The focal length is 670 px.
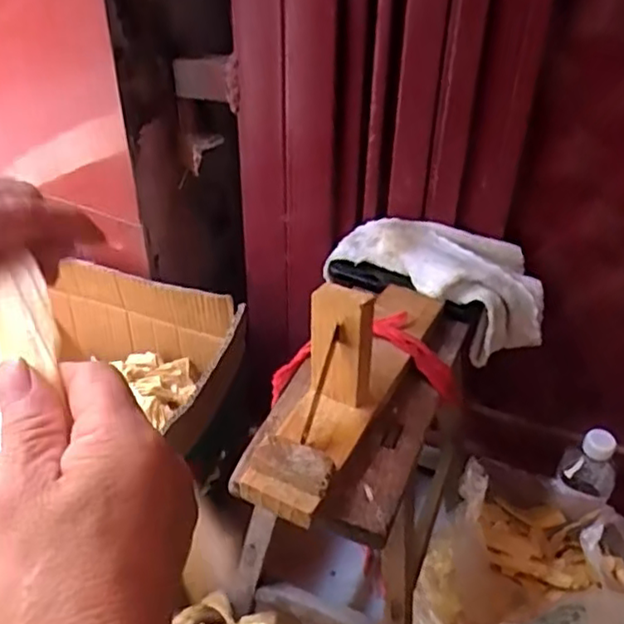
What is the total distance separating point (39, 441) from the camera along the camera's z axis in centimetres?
22.9

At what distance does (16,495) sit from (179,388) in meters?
0.699

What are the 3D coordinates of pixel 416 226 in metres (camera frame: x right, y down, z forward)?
(0.112, -0.092, 0.713)

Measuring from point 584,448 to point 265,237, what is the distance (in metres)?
0.450

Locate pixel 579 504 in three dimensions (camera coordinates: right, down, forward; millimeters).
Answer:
(290, 209, 726)

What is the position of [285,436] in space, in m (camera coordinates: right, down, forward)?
(-0.020, 0.095, 0.511)

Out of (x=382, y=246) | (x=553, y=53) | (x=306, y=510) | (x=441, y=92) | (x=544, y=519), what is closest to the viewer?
(x=306, y=510)

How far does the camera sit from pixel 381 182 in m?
0.742

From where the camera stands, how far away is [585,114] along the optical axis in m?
0.630

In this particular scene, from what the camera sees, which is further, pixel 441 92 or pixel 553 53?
pixel 441 92

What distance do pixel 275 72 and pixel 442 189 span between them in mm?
212

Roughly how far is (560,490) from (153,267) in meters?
0.574

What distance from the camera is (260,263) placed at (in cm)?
86.2

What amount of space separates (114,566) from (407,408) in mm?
397

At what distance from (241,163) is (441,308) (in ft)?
0.985

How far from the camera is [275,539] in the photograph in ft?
2.518

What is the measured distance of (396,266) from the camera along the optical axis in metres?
0.710

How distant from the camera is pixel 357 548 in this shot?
0.872m

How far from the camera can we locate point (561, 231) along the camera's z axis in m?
0.713

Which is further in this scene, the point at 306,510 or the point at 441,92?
the point at 441,92

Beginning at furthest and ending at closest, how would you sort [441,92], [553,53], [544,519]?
[544,519] → [441,92] → [553,53]

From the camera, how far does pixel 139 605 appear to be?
0.656ft
